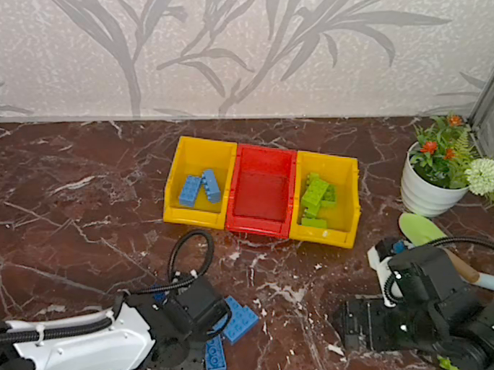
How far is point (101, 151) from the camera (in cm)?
118.3
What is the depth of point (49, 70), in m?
1.16
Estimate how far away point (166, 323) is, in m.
0.64
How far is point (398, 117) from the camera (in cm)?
125.2
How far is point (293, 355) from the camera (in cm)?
88.8
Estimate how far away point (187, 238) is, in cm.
81.8
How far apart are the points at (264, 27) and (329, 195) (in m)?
0.37
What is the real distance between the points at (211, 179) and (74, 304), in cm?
36.0
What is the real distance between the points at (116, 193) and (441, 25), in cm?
75.3
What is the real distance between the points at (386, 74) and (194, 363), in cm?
76.6
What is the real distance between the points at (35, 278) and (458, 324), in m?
0.71
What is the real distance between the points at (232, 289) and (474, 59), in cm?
73.2
